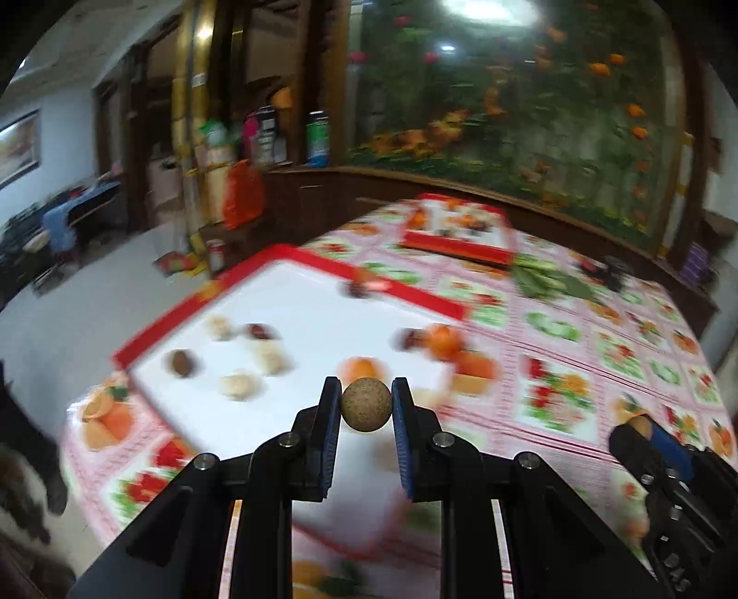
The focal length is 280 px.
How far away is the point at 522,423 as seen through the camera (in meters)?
0.209

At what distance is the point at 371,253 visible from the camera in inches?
17.66

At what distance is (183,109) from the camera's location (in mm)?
1348

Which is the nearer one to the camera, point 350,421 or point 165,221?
point 350,421

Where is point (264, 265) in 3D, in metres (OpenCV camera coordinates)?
(-0.132, -0.061, 0.354)

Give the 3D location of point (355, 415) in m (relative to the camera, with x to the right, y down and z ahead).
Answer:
(-0.004, 0.041, 0.107)

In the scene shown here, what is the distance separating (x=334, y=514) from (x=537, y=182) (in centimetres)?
145.2

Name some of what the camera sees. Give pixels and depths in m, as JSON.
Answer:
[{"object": "round brown fruit", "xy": [366, 404], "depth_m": 0.107}]

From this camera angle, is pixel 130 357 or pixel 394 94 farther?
pixel 394 94

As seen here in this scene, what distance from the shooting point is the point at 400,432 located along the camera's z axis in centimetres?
8.9

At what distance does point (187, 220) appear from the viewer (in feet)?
5.821

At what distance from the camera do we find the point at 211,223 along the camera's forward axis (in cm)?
137.2

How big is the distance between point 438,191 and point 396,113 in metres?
0.467

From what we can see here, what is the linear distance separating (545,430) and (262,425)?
0.238 m

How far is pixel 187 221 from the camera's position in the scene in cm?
178.1

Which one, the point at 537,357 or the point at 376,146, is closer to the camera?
the point at 537,357

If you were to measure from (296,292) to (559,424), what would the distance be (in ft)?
1.034

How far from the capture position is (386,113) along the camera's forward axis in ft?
3.873
